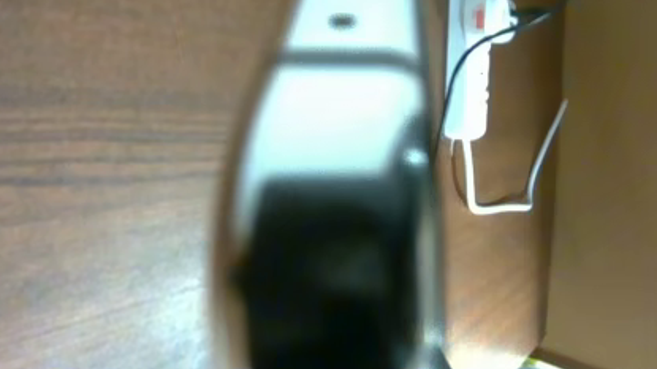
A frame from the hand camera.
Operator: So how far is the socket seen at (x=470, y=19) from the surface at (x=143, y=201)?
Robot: 36.0 centimeters
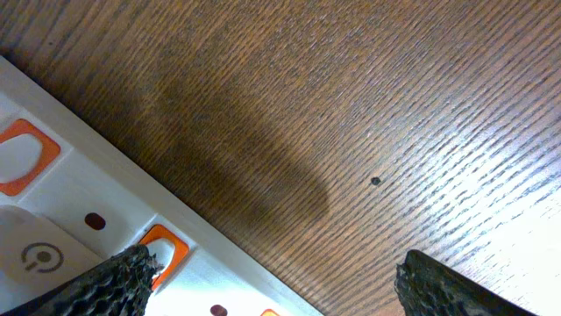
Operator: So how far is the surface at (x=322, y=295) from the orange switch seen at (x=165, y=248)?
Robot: 7.8 centimeters
